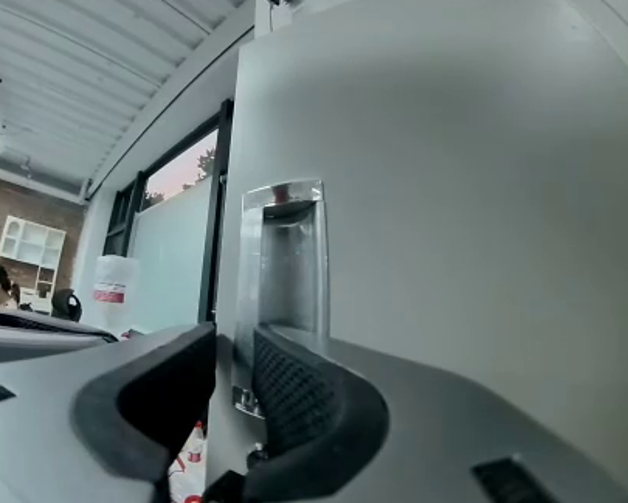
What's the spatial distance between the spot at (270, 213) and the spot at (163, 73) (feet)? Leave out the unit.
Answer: 7.2
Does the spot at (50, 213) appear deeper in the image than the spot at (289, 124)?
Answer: yes
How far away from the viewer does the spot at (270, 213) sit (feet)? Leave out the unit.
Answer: 0.4
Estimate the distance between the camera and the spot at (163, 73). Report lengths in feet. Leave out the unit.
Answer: 4.3
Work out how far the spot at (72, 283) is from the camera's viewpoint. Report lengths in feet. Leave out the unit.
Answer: 7.8
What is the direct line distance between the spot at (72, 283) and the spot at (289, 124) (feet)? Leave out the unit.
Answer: 14.0
